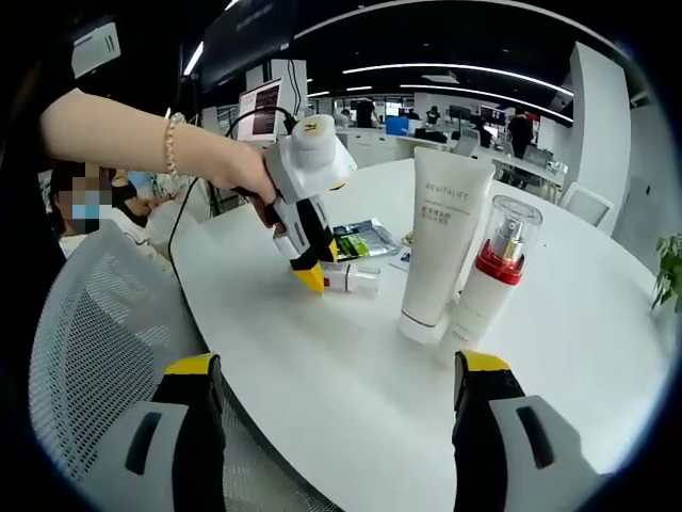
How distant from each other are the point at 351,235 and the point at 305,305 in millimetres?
180

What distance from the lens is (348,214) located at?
0.50 meters

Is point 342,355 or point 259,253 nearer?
point 342,355

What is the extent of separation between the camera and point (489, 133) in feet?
9.48

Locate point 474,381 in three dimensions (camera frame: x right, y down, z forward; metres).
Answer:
(0.056, 0.051, 0.070)

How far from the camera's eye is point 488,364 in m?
0.08

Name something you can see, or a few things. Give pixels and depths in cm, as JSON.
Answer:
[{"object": "upright red-collared pump bottle", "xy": [490, 283], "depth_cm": 12.9}, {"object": "upright white tube", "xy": [434, 245], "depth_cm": 16.6}, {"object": "white table", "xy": [352, 363], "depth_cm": 21.0}]

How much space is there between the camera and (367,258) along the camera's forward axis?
0.36 metres

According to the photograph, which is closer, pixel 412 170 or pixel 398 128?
pixel 412 170

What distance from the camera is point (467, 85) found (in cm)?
346.7

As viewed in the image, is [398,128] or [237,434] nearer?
[237,434]

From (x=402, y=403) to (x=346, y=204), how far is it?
0.47 metres

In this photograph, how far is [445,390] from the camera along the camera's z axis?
172mm

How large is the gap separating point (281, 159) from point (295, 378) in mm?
210

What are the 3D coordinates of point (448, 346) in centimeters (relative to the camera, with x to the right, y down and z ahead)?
(10.4, 8.3, 18.1)

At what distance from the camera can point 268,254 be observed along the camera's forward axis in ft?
1.24

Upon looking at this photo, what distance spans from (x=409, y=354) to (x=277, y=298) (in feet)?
0.59

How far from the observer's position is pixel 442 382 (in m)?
0.18
